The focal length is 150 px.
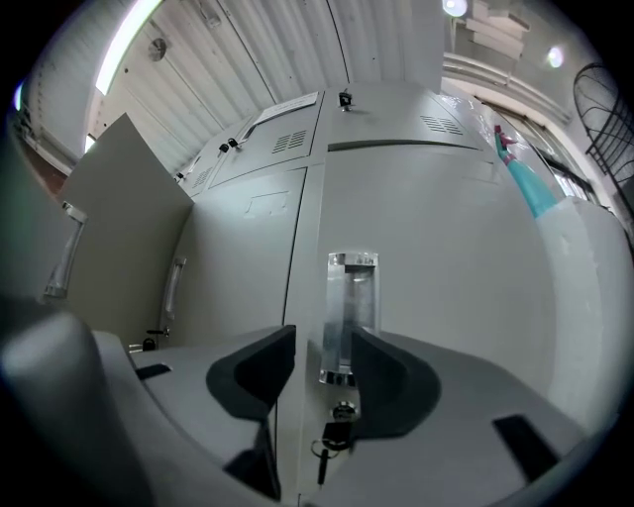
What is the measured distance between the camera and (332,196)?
0.168 meters

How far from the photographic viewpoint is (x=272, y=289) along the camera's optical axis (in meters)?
0.147

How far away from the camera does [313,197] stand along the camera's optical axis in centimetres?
17.6

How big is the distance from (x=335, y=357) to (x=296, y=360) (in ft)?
0.129

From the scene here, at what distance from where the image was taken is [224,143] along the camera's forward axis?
393mm

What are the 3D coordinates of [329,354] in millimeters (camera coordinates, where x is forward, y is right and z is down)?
(102, 6, 77)

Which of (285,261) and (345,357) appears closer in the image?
(345,357)

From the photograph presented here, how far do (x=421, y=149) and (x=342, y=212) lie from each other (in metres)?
0.157

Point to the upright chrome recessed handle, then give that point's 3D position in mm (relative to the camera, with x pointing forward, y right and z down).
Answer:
(350, 308), at (108, 22, 40)

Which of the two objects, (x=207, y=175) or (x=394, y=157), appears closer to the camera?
(x=394, y=157)

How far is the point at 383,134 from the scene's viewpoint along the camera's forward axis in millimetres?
188

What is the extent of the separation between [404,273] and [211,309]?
8.79 inches

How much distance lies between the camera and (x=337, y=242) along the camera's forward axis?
146mm

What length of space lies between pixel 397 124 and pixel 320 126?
0.146 metres

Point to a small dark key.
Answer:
(332, 435)

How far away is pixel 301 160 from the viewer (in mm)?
212

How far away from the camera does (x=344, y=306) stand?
0.353 ft

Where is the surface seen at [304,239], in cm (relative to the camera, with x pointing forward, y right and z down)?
(15.8, -1.7, -1.7)

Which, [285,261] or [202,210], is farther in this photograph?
[202,210]
